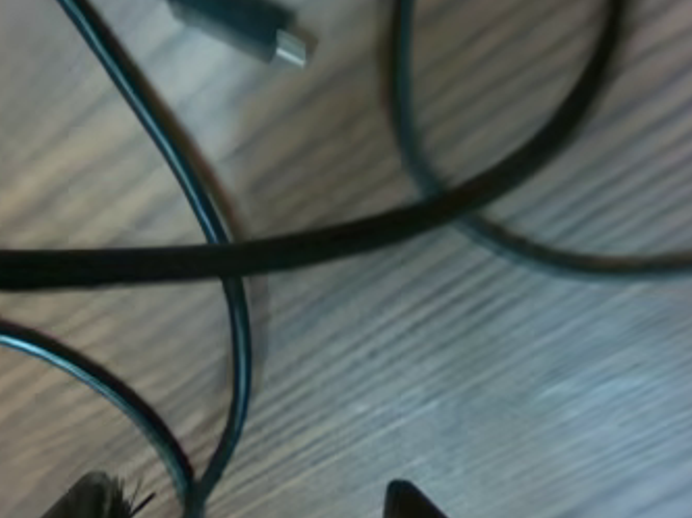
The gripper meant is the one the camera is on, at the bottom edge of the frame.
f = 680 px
the small plug near [215, 1] horizontal side vs hand = Left
jaw tips to the small plug near [215, 1] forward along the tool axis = 3 inches
